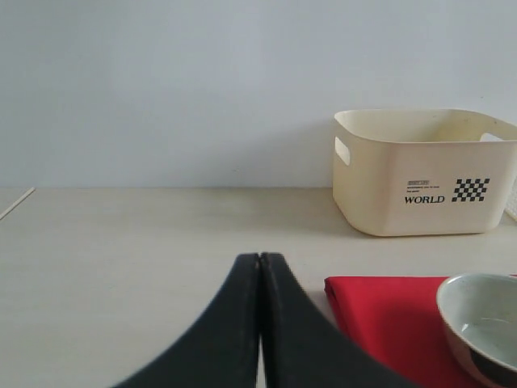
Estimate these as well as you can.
You point straight at the bowl near (480,323) after moving 18.9 centimetres to the right and 16.7 centimetres down.
Counting only the direction the gripper points, the bowl near (480,323) is ahead of the jaw tips by 17.6 centimetres.
